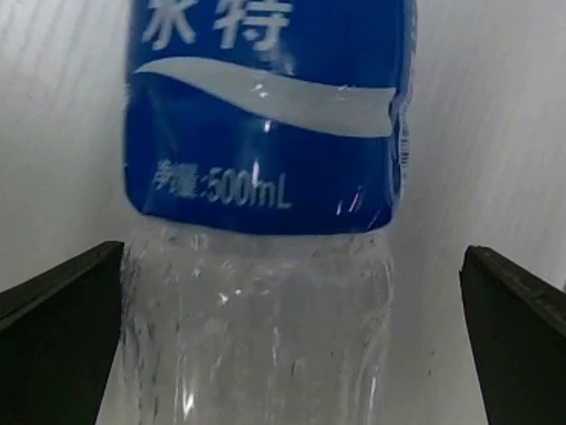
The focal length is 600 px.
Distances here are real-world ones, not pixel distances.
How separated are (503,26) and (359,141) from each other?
0.089 meters

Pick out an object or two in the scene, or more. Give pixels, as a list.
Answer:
- bottle (266, 79)

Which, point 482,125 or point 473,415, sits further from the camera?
point 473,415

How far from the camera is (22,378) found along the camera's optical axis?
0.100 metres

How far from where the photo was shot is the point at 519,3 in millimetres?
169

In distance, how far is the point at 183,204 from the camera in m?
0.113

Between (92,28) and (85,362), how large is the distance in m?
0.081

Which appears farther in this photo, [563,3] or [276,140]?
[563,3]

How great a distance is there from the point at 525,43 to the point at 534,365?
0.109 metres

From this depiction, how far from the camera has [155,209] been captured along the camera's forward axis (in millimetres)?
117

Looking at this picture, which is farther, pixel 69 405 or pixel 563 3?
pixel 563 3

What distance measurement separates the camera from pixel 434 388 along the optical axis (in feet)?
0.638

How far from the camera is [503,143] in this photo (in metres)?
0.179

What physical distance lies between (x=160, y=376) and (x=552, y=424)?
0.330 feet

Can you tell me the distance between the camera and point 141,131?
0.114 meters

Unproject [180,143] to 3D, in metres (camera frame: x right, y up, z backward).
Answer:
(-0.018, 0.012, -0.109)

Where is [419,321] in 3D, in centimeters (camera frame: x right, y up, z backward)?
(4.3, -3.4, -18.7)

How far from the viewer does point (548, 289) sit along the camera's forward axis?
10.9 centimetres
